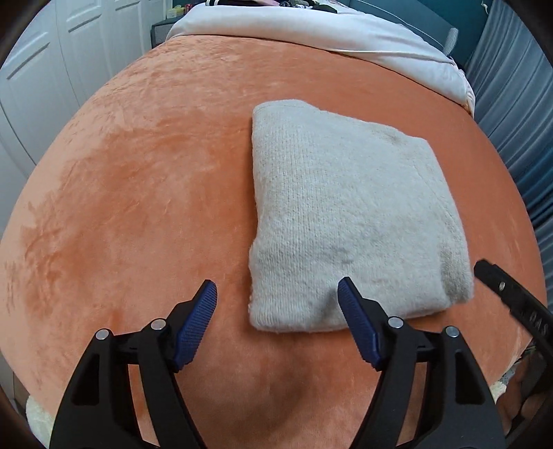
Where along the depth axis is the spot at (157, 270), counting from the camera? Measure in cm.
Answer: That's 16.9 cm.
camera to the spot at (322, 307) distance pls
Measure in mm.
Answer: Roughly 130 mm from the viewpoint.
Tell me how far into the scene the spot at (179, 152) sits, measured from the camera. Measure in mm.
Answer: 237 mm from the camera.
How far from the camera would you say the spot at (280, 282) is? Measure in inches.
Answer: Depth: 5.2 in.
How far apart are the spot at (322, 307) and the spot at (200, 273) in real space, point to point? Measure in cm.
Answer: roughly 10.8 cm
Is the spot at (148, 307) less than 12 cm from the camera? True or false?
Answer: false
